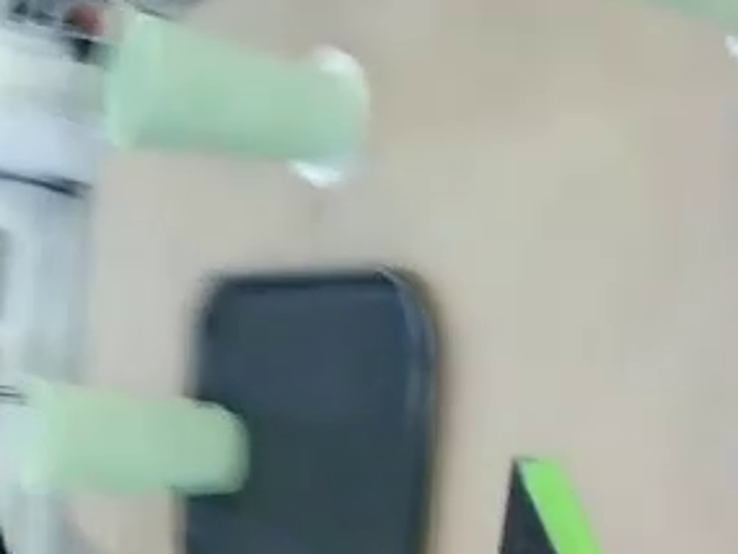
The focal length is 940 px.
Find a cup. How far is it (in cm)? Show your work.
Position in the image: (99, 438)
Opposite edges: (132, 493), (141, 395)
Apparent size = sqrt((141 - 132)^2 + (493 - 395)^2) = 98 px
Physical size: about 7.6 cm
Depth = focal length * physical size / apparent size = 940 * 7.6 / 98 = 72.9 cm
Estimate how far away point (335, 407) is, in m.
0.602
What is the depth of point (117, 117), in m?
0.627
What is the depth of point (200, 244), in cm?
85.3
